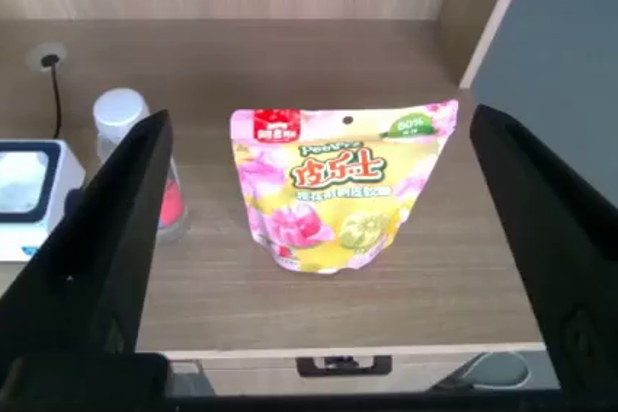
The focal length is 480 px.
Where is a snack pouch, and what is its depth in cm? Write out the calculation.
Location: (343, 185)
Endpoints: (241, 193), (423, 185)
Size in the image = sqrt((423 - 241)^2 + (193 - 185)^2) = 182 px
True size ≈ 15.4 cm
Distance from the camera = focal length * true size / size in the image = 480 * 15.4 / 182 = 40.6 cm
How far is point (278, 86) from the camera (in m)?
0.641
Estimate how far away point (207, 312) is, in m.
0.467
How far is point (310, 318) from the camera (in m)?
0.468
